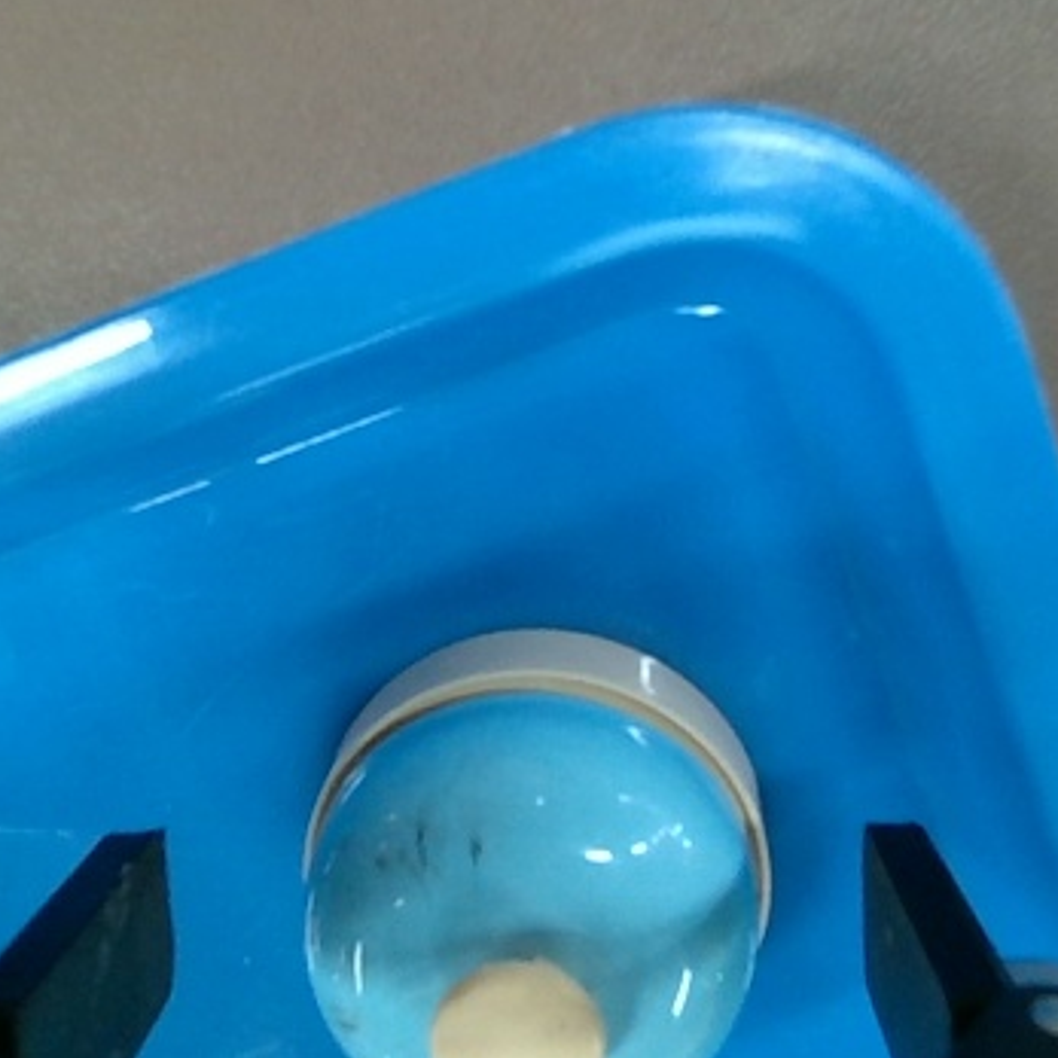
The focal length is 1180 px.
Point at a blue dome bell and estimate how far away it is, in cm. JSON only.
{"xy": [541, 888], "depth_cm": 13.4}
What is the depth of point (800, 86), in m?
0.152
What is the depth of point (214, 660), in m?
0.168
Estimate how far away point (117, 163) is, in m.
0.157
